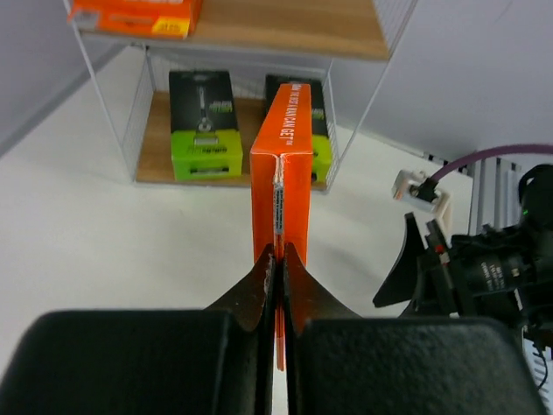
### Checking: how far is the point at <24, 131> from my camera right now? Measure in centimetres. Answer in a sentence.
From the viewpoint of this photo, the point at <24, 131> is 54.2 cm away.

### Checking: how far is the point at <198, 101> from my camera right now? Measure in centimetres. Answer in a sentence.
From the viewpoint of this photo, the point at <198, 101> is 52.4 cm away.

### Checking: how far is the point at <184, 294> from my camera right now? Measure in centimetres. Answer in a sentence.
From the viewpoint of this photo, the point at <184, 294> is 44.3 cm away.

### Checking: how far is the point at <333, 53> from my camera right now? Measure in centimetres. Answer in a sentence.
From the viewpoint of this photo, the point at <333, 53> is 33.3 cm away.

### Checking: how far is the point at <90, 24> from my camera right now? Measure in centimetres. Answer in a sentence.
From the viewpoint of this photo, the point at <90, 24> is 28.7 cm away.

